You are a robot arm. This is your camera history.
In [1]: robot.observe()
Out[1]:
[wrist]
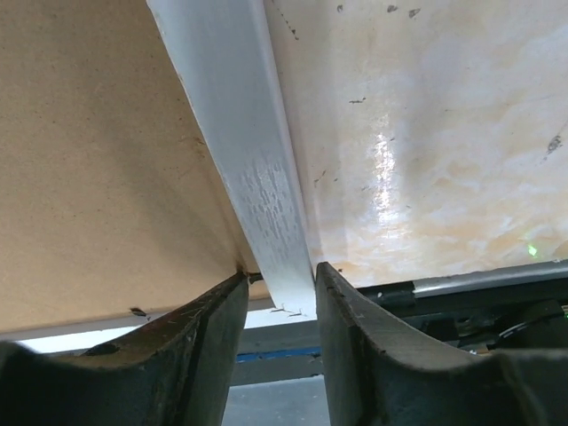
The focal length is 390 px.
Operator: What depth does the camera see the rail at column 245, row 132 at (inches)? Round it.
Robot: 4
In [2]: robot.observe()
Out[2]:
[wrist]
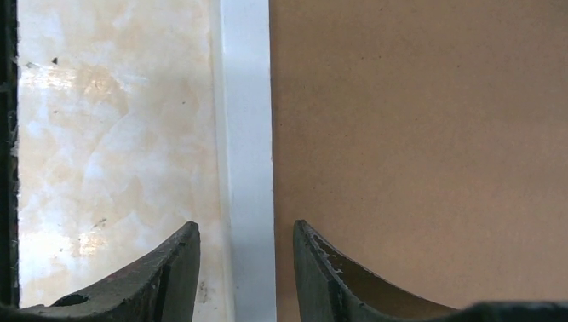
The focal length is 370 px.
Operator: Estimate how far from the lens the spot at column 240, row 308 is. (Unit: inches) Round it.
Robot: 6
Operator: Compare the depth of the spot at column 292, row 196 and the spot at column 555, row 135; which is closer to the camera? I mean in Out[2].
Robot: spot at column 292, row 196
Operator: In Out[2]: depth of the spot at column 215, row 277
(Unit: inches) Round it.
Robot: 7
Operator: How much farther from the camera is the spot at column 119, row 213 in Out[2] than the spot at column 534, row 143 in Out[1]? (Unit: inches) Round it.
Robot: 1
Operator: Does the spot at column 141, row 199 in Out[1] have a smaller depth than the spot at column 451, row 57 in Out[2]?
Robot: Yes
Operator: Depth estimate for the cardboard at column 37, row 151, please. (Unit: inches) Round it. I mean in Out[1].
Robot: 4
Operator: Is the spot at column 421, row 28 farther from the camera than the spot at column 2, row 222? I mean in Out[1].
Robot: No
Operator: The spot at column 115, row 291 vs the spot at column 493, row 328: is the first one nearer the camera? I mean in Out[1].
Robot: Yes
